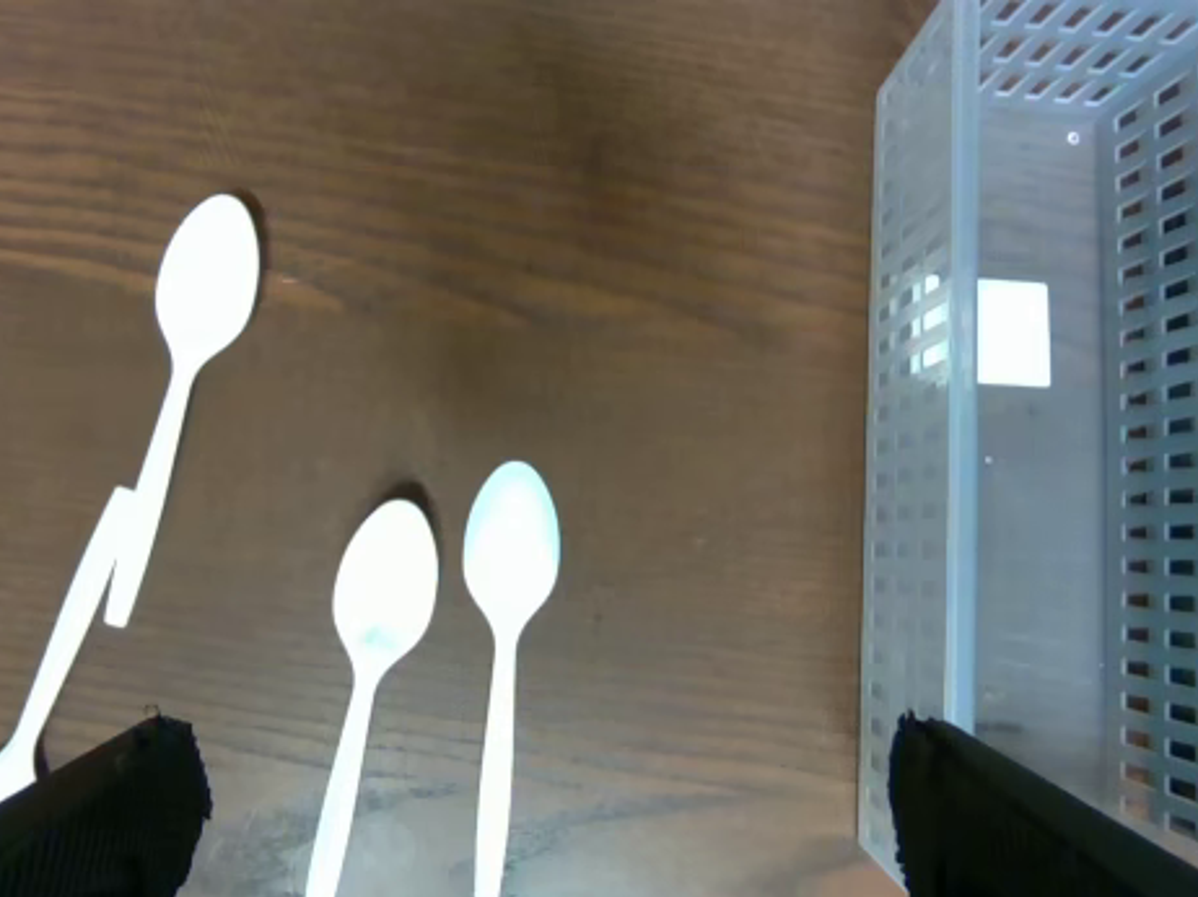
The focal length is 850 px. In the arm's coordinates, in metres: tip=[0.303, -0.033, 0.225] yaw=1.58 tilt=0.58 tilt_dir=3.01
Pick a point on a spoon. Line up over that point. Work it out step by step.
Spoon: pixel (512, 545)
Where the gripper would land: (479, 628)
Gap right in the picture ~ 0.012 m
Gap up in the picture ~ 0.032 m
Picture right, in the arm's axes = (cos(yaw), sin(yaw)) = (cos(1.58), sin(1.58)) = (-0.009, 1.000)
Picture up, in the arm's axes = (-sin(yaw), cos(yaw)) = (-1.000, -0.009)
Move = gap right * picture right + gap up * picture up = 0.012 * (-0.009, 1.000) + 0.032 * (-1.000, -0.009) = (-0.032, 0.012) m
Target = tip + move = (0.303, -0.033) + (-0.032, 0.012) = (0.271, -0.021) m
Distance to move = sqrt((-0.032)**2 + 0.012**2) = 0.034 m
Lined up before moving (within 0.02 m)? 0.034 >= 0.02, so no
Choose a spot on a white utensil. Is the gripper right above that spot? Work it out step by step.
White utensil: pixel (390, 561)
Where the gripper would land: (479, 628)
Gap right in the picture ~ -0.034 m
Gap up in the picture ~ 0.025 m
Picture right, in the arm's axes = (cos(yaw), sin(yaw)) = (cos(1.58), sin(1.58)) = (-0.009, 1.000)
Picture up, in the arm's axes = (-sin(yaw), cos(yaw)) = (-1.000, -0.009)
Move = gap right * picture right + gap up * picture up = -0.034 * (-0.009, 1.000) + 0.025 * (-1.000, -0.009) = (-0.025, -0.034) m
Target = tip + move = (0.303, -0.033) + (-0.025, -0.034) = (0.278, -0.067) m
Distance to move = sqrt((-0.025)**2 + (-0.034)**2) = 0.042 m
Lined up (within 0.02 m)? 0.042 >= 0.02, so no
